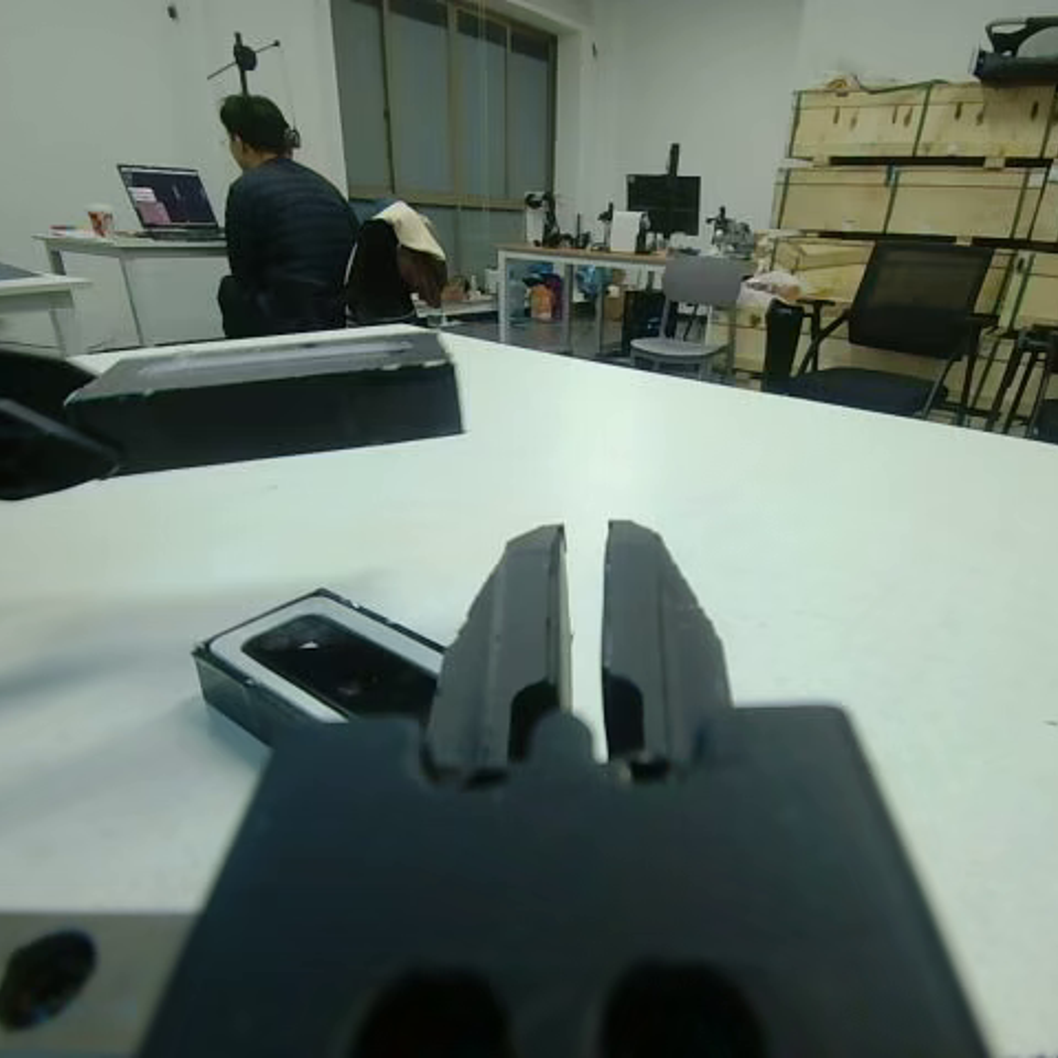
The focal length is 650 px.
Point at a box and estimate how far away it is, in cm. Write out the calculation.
Location: (243, 675)
Edges: (202, 683), (434, 642)
Apparent size = √((434 - 202)² + (683 - 642)²) = 236 px
True size ≈ 7.3 cm
Depth = focal length × true size / apparent size = 650 × 7.3 / 236 = 20.1 cm
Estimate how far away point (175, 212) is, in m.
2.799
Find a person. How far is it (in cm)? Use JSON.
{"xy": [285, 223], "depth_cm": 211.9}
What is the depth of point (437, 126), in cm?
443.2
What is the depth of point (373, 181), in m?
4.221
